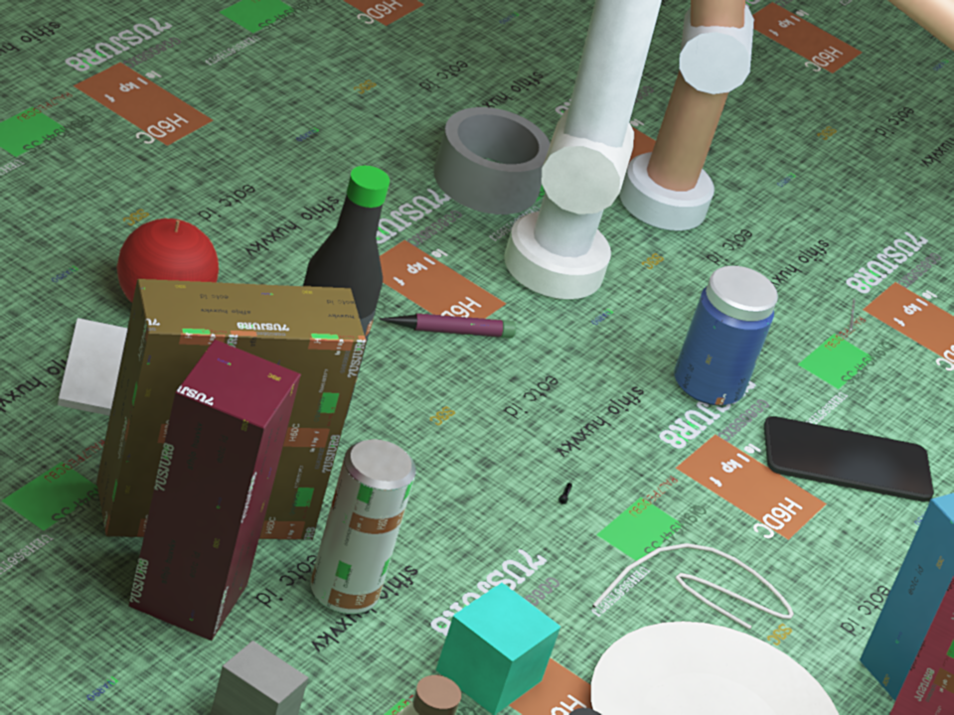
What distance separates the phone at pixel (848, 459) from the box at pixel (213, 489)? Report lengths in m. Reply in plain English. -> Somewhere around 0.6 m.
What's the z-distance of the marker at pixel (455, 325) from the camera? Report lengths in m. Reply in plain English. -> Estimated at 2.4 m.
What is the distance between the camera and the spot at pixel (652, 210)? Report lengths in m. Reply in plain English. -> Around 2.6 m.
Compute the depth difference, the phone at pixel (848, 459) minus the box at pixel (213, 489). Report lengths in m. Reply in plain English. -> It's 0.4 m deeper.
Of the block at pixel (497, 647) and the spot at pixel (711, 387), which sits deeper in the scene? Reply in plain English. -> The spot at pixel (711, 387), I'd say.
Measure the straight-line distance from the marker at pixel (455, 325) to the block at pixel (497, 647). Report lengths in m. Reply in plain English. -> Somewhere around 0.4 m.
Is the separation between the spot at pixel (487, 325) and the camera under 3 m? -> Yes
